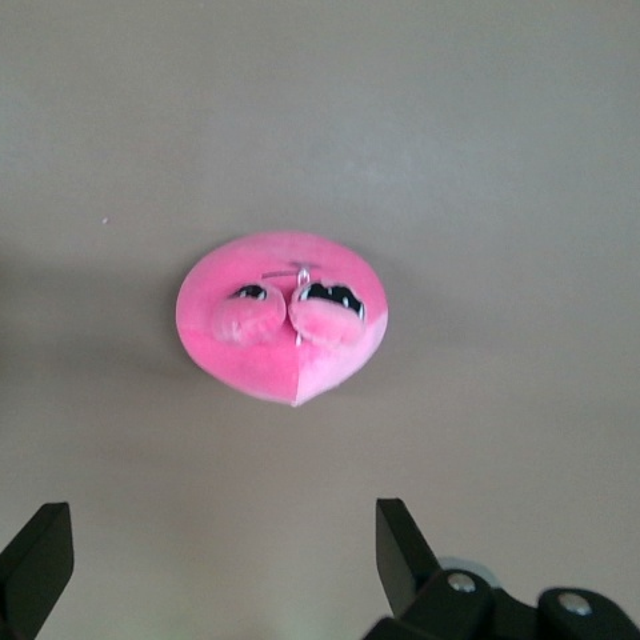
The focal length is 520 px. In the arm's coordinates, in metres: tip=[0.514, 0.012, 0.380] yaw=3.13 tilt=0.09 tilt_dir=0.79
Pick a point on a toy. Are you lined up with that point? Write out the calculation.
Toy: pixel (283, 322)
Going straight down, the gripper lands at: (261, 343)
Offset right in the picture: about 0.017 m
Offset up in the picture: about 0.022 m
Picture right, in the arm's axes = (cos(yaw), sin(yaw)) = (cos(3.13), sin(3.13)) = (-1.000, 0.012)
Picture up, in the arm's axes = (-sin(yaw), cos(yaw)) = (-0.012, -1.000)
Move = offset right * picture right + offset up * picture up = 0.017 * (-1.000, 0.012) + 0.022 * (-0.012, -1.000) = (-0.017, -0.022) m
Target = tip + move = (0.514, 0.012) + (-0.017, -0.022) = (0.497, -0.010) m
Length of the move = sqrt((-0.017)^2 + (-0.022)^2) = 0.028 m
Lined up (within 0.02 m)? 0.028 >= 0.02, so no
